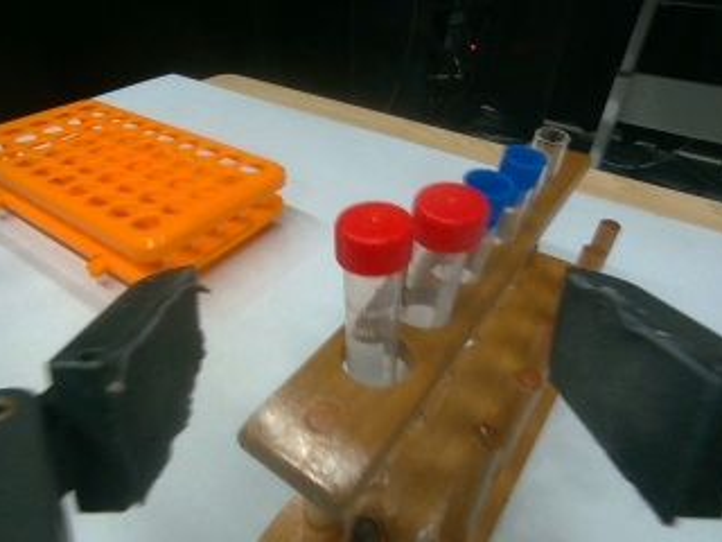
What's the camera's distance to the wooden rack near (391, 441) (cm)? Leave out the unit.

13.3

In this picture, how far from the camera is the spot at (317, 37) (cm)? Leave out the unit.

157.9

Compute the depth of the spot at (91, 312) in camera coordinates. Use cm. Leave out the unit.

28.3

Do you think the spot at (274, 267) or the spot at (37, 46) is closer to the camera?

spot at (274, 267)

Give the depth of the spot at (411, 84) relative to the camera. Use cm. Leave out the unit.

163.7

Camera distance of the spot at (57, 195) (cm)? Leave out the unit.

29.4

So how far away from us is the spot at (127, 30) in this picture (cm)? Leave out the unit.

121.2

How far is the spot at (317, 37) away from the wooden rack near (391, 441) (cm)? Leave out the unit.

166.1

